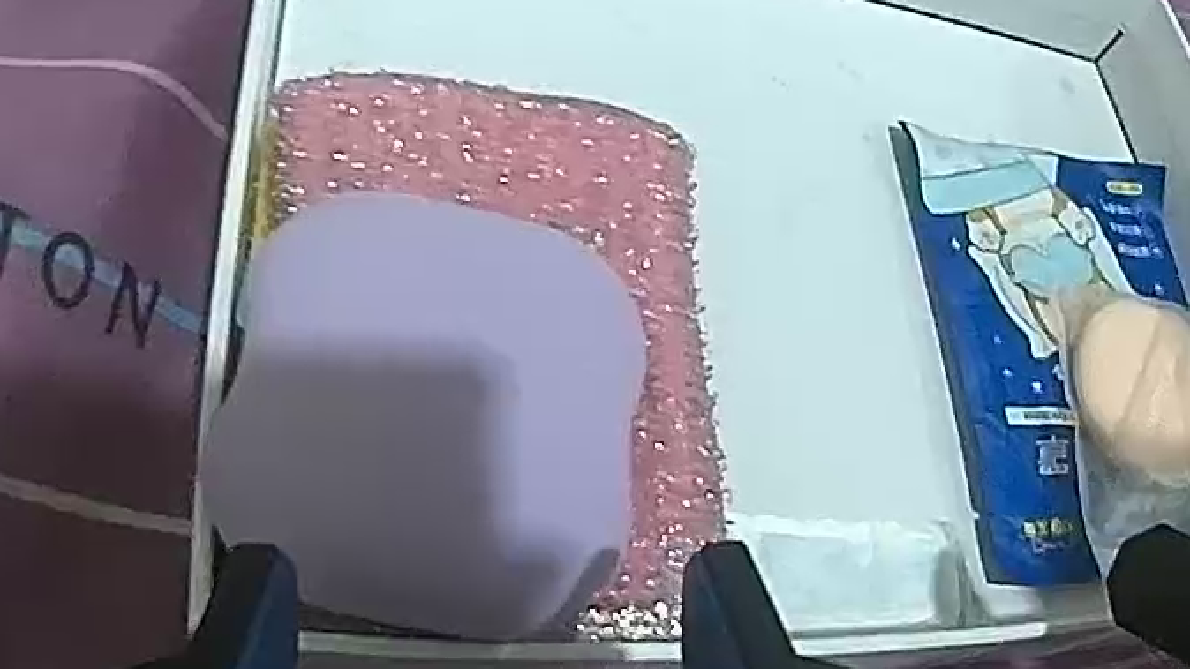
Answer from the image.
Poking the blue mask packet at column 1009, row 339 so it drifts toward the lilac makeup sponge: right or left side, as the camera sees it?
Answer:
right
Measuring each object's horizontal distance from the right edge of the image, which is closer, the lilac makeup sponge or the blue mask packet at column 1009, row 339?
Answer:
the blue mask packet
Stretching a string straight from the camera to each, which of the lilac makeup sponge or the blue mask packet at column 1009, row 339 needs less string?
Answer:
the lilac makeup sponge
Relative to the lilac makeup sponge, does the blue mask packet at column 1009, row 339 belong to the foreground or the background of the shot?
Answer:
the background
